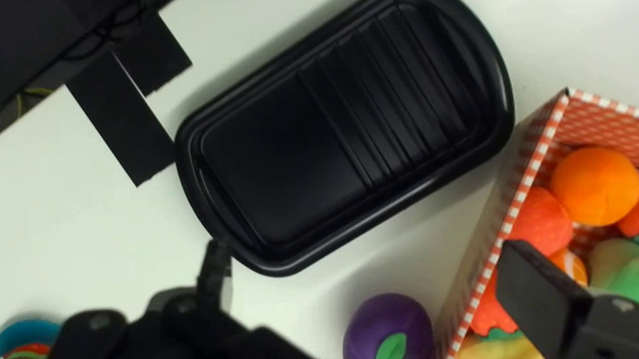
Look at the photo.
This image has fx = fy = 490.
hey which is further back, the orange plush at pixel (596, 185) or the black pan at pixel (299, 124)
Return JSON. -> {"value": "black pan"}
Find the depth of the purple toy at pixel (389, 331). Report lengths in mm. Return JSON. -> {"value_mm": 374}
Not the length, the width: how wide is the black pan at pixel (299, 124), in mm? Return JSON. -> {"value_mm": 157}
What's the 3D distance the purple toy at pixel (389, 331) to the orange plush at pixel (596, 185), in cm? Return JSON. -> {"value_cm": 17.7}
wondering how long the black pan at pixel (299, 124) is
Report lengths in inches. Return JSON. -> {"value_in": 10.3}
